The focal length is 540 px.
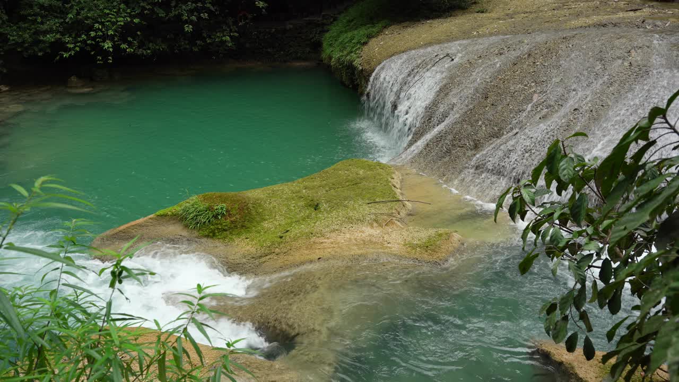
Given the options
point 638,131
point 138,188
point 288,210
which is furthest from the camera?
point 138,188

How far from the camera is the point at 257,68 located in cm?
1739

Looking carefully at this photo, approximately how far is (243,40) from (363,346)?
1497cm

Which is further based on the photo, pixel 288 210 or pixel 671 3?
pixel 671 3

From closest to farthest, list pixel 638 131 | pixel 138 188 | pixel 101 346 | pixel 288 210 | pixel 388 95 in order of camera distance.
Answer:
pixel 638 131 → pixel 101 346 → pixel 288 210 → pixel 138 188 → pixel 388 95

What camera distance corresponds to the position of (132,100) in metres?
14.7

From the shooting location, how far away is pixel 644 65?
25.9 ft

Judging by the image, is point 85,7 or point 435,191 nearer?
point 435,191

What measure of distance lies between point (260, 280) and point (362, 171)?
9.62 feet

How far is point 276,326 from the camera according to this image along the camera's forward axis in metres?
5.03

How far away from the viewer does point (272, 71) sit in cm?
1705

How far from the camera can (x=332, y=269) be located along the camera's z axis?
5801 mm

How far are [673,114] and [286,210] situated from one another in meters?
5.10

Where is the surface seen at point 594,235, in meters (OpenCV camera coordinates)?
(1.21, 0.21, 2.54)

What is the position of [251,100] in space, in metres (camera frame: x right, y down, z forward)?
(-2.36, -2.43, 14.44)

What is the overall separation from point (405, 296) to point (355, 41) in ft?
34.0

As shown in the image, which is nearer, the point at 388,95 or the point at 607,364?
the point at 607,364

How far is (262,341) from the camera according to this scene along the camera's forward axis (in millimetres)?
4957

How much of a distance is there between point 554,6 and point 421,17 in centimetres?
348

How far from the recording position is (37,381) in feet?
8.90

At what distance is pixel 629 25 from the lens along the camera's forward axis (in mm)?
9977

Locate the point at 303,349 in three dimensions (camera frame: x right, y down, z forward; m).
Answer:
(-0.31, 1.38, 4.66)

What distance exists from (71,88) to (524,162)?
44.0 ft
